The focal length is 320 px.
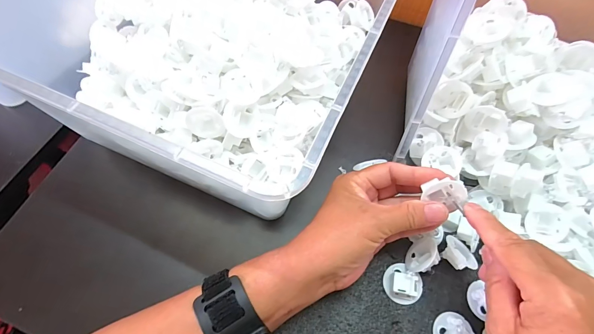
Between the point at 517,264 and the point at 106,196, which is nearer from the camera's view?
the point at 517,264

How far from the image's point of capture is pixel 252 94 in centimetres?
27.2

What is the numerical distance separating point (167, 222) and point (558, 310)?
11.71 inches

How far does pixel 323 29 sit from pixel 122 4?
0.212 m

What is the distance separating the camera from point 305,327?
26.0cm

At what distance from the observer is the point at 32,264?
0.918ft

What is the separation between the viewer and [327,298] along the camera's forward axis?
0.270 meters

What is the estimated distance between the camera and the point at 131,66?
0.300m

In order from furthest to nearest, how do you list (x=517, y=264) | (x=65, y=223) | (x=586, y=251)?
1. (x=65, y=223)
2. (x=586, y=251)
3. (x=517, y=264)

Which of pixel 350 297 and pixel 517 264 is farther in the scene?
pixel 350 297

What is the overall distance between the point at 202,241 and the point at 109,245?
0.083 meters

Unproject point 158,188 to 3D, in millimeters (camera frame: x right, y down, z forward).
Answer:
(-142, 22, 324)

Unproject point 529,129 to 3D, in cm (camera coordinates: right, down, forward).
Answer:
(19.9, -3.2, 27.0)

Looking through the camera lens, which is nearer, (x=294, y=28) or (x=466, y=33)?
(x=466, y=33)

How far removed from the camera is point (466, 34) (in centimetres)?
27.5

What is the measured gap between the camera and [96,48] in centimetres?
31.9

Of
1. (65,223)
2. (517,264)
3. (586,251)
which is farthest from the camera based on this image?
(65,223)

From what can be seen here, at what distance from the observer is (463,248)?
278 millimetres

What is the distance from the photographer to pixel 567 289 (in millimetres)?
167

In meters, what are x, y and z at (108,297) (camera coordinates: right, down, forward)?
(-0.167, 0.116, 0.280)

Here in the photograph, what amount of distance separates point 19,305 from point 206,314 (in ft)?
0.607

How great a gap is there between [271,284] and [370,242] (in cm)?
7.7

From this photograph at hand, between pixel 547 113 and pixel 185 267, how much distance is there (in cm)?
35.2
